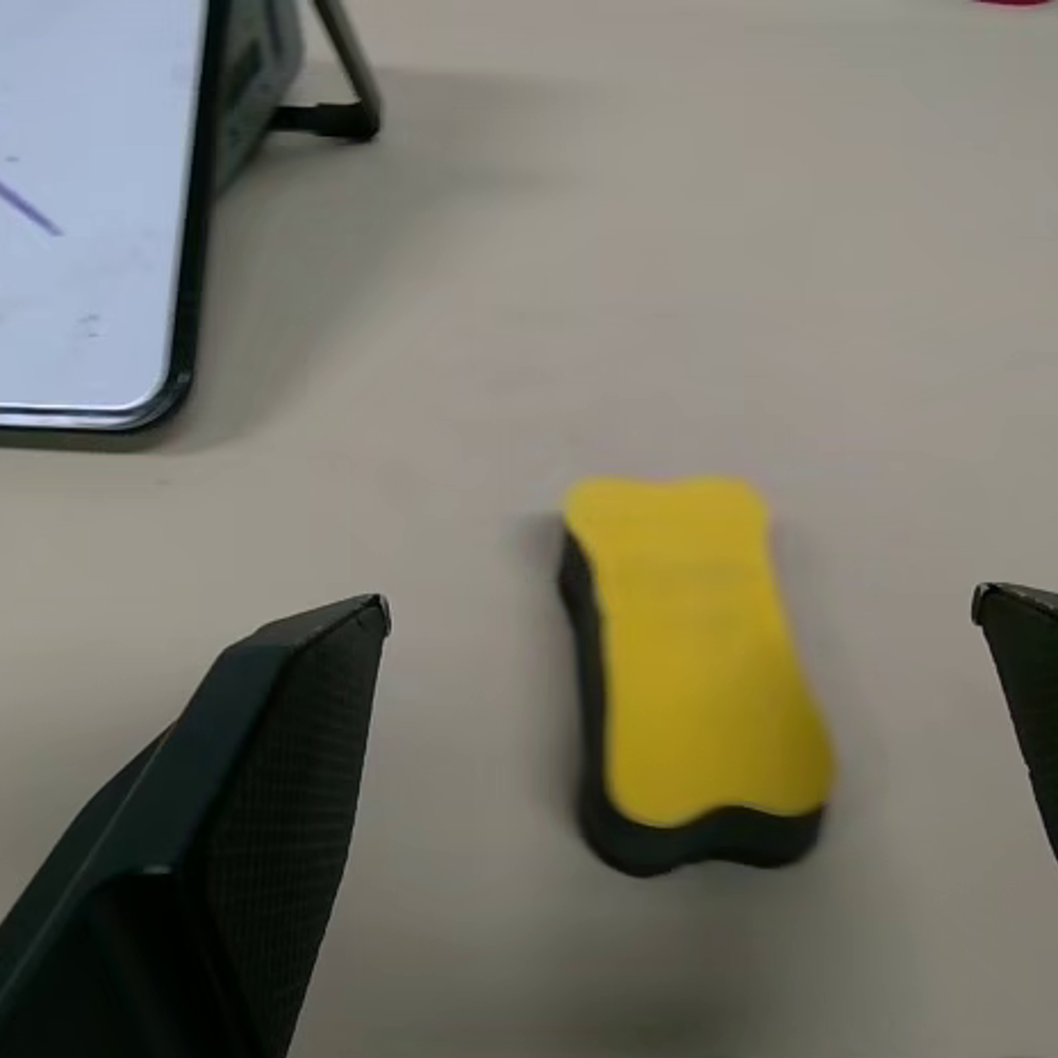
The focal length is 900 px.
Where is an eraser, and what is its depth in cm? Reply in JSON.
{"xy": [688, 670], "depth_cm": 15.4}
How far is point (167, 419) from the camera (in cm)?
19.5
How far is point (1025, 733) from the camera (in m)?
0.10
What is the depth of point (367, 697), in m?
0.10
